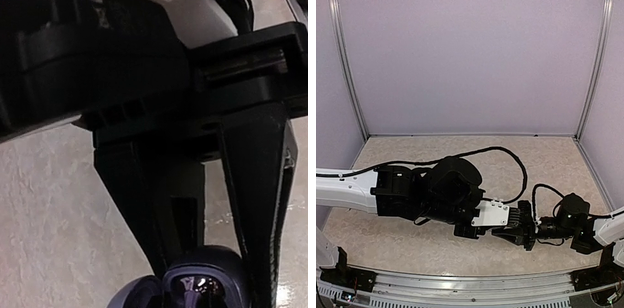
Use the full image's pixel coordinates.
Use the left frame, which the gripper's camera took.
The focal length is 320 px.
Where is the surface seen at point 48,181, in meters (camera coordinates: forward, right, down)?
(0.466, -0.158, 0.041)

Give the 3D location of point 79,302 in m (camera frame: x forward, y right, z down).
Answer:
(0.387, -0.100, 0.193)

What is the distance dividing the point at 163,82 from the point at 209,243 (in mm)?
269

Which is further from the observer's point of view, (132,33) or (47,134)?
(47,134)

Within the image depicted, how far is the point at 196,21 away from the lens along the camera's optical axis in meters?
0.09

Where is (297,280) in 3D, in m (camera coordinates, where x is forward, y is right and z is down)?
(0.251, 0.125, 0.113)

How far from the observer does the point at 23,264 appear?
1.540ft

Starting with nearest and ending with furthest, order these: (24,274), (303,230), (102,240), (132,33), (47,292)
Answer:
(132,33) → (303,230) → (102,240) → (47,292) → (24,274)

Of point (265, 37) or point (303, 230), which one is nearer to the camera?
point (265, 37)

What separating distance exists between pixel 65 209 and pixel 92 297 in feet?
0.41

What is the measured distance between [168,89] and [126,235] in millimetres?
320

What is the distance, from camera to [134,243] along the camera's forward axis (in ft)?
1.17

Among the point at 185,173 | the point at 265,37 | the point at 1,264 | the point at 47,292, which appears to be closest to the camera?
the point at 265,37

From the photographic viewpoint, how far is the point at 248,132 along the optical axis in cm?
9.6

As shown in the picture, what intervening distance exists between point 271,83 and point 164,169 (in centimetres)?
5.4

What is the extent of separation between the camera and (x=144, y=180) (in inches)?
4.50

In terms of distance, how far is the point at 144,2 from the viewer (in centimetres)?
6.0

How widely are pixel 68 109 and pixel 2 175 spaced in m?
0.58

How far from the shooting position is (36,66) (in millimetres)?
38

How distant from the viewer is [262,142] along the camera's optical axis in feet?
0.31

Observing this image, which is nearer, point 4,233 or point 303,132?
point 303,132

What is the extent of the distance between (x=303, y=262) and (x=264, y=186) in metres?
0.20

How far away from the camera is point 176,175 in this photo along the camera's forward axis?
5.23 inches
